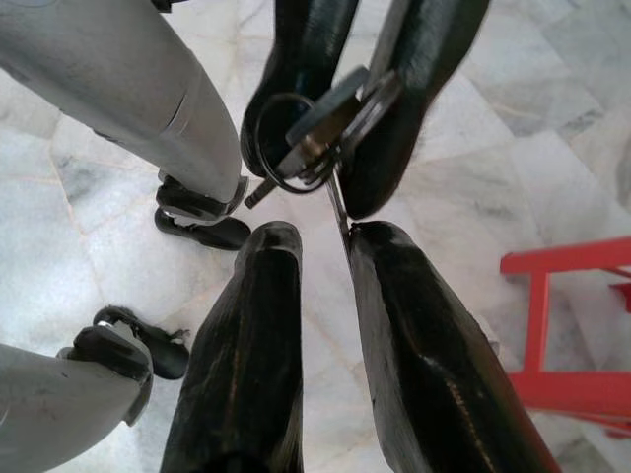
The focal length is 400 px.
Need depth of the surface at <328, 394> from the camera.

About 29.9 in

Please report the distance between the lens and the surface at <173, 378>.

About 26.6 in

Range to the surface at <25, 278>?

About 26.6 in

